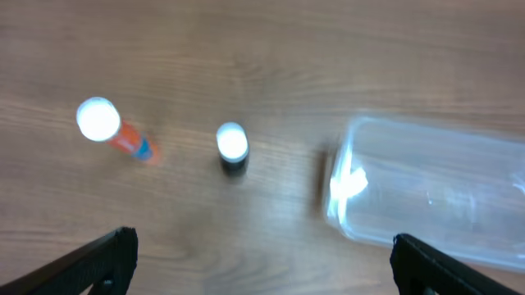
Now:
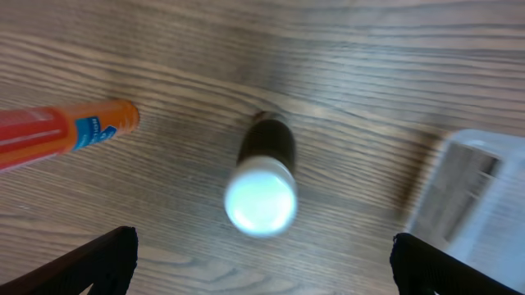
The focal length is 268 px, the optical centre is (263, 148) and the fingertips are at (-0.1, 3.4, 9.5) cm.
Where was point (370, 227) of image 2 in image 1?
[302, 212]
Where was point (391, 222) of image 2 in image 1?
[313, 207]
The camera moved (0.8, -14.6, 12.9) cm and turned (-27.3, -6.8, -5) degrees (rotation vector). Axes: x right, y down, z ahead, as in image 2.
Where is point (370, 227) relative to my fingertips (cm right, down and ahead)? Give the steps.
Match in image 1: (302, 212)
Lens distortion: small
Without the rotation = (302, 212) rotated by (27.3, 6.8, 5) degrees = (336, 87)
Parallax in y = 87 - 227 = -140 px
Pixels from centre = 87 - 148 = -61 px
Depth = (focal length * move down - pixels from centre * move ahead) / parallax = (268 * (-14.6) - (-61) * 12.9) / (-140) = (-3912.8 - (-786.9)) / (-140) = -3125.9 / (-140) = 22.3 cm
Right of the camera ~ 9.0 cm
Down from the camera ~ 6.7 cm
From the fingertips = (right, down, depth) - fingertips = (9.0, 6.7, 22.3) - (-0.1, 3.4, 9.5) = (9.1, 3.3, 12.8) cm
Between the fingers? no
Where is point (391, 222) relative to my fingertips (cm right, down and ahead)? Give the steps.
Match in image 1: (313, 207)
Lens distortion: small
Without the rotation = (313, 207) rotated by (27.3, 6.8, 5) degrees = (348, 82)
Parallax in y = 82 - 222 = -140 px
Pixels from centre = 82 - 148 = -66 px
Depth = (focal length * move down - pixels from centre * move ahead) / parallax = (268 * (-14.6) - (-66) * 12.9) / (-140) = (-3912.8 - (-851.4)) / (-140) = -3061.4 / (-140) = 21.9 cm
Right of the camera ~ 10.6 cm
Down from the camera ~ 6.2 cm
From the fingertips = (right, down, depth) - fingertips = (10.6, 6.2, 21.9) - (-0.1, 3.4, 9.5) = (10.7, 2.8, 12.4) cm
Between the fingers? no
